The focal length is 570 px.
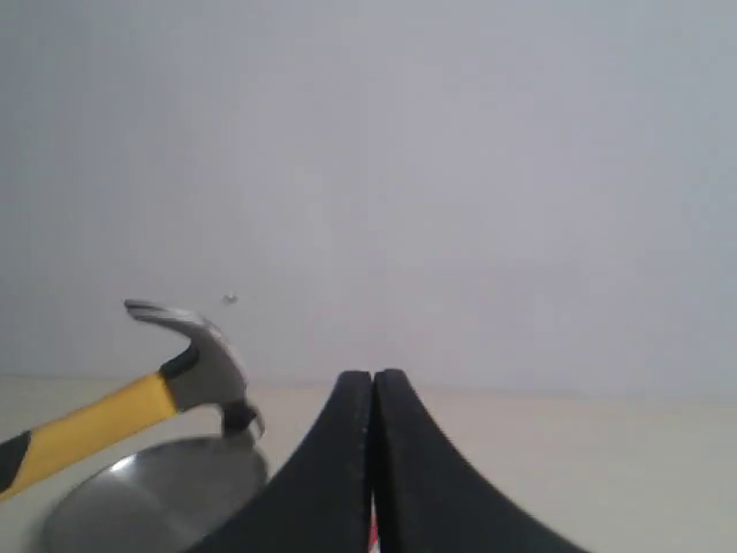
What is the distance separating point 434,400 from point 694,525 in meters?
0.300

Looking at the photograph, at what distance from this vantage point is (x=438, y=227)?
657 millimetres

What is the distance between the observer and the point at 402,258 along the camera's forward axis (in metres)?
0.680

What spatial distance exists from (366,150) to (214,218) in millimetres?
230

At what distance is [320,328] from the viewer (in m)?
0.742

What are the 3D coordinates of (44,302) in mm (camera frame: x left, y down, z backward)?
(493, 74, -875)

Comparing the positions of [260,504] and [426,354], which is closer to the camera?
[260,504]

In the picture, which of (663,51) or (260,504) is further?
(663,51)

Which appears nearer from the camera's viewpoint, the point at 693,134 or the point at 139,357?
the point at 693,134

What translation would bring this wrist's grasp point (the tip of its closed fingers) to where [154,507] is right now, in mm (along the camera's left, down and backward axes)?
(207, 212, -435)

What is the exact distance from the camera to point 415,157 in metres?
0.641

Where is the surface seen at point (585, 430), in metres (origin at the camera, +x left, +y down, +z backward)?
(-0.230, 0.185, -0.602)

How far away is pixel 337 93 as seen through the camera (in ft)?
2.123

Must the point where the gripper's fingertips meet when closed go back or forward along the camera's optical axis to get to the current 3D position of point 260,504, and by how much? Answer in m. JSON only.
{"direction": "back", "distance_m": 0.049}

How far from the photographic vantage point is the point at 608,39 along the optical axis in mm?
551

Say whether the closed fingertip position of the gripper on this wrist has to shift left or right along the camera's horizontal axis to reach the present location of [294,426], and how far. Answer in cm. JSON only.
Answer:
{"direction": "left", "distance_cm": 8.8}

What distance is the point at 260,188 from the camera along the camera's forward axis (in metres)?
0.712

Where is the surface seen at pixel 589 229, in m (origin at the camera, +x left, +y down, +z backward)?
(-0.237, -0.026, -0.608)

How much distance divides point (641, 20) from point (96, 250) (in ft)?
2.415

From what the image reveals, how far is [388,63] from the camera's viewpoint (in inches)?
24.43

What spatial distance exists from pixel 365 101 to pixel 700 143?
1.121 ft

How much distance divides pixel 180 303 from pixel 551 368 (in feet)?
1.641

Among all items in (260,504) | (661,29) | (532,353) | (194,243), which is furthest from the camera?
(194,243)

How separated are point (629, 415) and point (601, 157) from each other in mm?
278

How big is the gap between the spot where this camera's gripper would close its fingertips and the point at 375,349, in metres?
0.612

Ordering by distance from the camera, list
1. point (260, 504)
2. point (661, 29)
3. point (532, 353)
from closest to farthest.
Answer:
point (260, 504) < point (661, 29) < point (532, 353)

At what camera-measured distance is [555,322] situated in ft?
2.121
